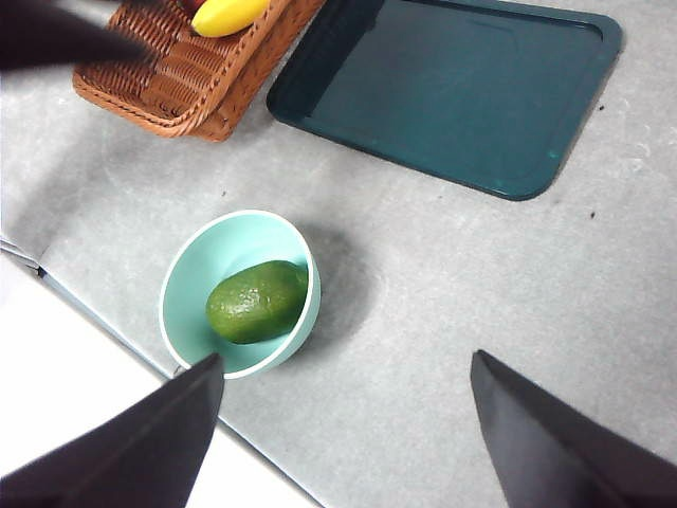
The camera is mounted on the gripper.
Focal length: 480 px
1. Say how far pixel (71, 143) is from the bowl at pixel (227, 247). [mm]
292mm
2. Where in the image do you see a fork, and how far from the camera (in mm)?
Fork not visible
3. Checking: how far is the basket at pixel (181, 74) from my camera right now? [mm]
501mm
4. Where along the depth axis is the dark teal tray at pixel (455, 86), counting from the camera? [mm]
388mm
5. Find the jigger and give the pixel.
Can't see any jigger
